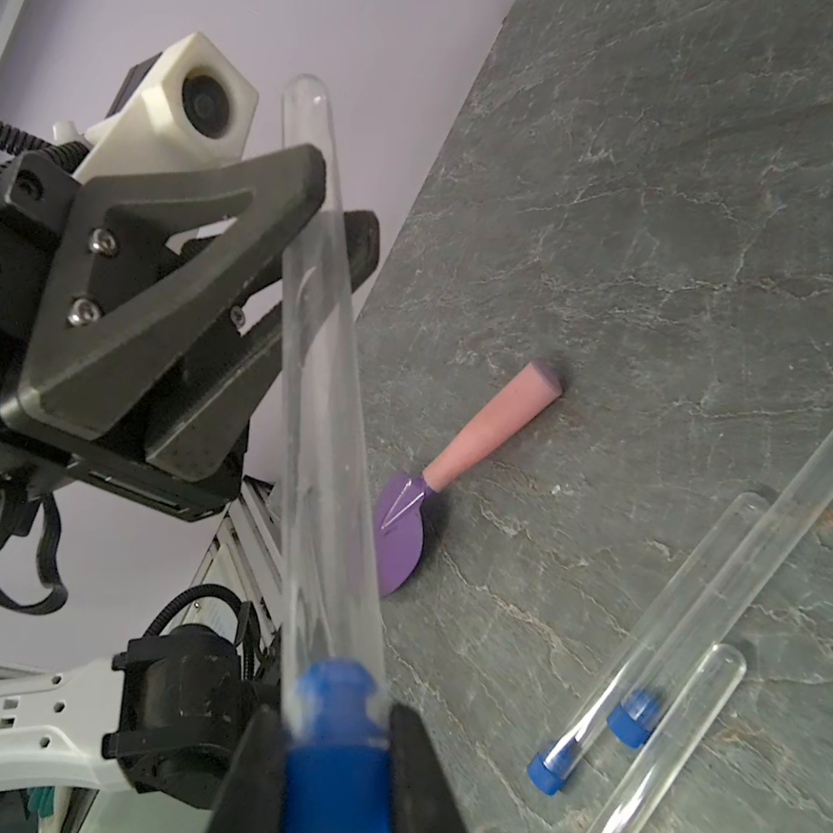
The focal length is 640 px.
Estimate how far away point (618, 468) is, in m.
0.335
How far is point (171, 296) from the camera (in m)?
0.137
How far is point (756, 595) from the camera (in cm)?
26.1
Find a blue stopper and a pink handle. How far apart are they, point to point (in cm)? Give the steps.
Blue stopper: pixel (635, 716), depth ≈ 27.5 cm
Pink handle: pixel (533, 387), depth ≈ 37.6 cm
Difference across the image ≈ 13.3 cm
Depth difference = 37.6 - 27.5 = 10.1 cm
Distance = sqrt(difference across the image^2 + depth difference^2) = sqrt(13.3^2 + 10.1^2) = 16.7 cm
